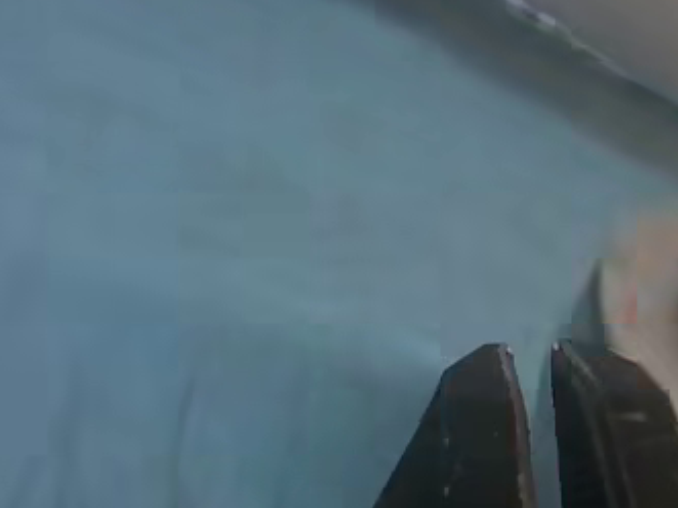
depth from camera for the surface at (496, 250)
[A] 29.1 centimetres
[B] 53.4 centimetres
A
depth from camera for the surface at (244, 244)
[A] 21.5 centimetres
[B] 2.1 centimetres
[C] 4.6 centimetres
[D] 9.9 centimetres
A
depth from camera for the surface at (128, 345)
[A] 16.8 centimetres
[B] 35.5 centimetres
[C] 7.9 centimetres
A
